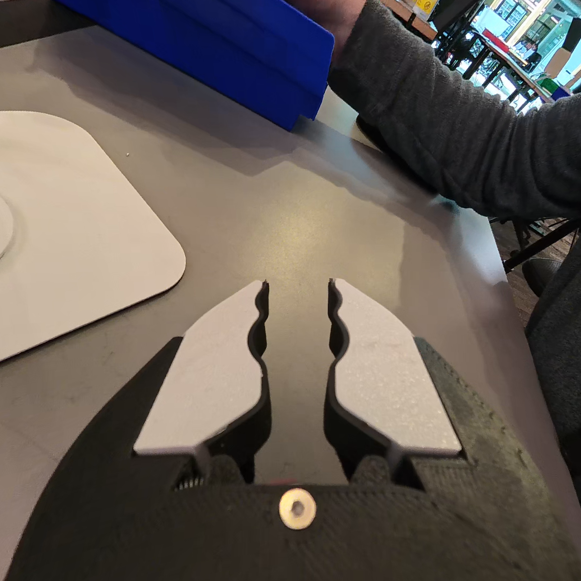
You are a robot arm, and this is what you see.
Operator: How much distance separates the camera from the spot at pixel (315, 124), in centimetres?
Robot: 41.0 centimetres
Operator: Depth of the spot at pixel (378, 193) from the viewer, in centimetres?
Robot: 37.7 centimetres
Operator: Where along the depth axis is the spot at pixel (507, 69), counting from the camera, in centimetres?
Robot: 425.2 centimetres
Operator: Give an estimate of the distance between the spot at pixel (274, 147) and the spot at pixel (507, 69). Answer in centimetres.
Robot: 585.5 centimetres
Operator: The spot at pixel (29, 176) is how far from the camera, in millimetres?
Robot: 191 millimetres
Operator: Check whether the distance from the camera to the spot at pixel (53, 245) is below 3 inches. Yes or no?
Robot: no
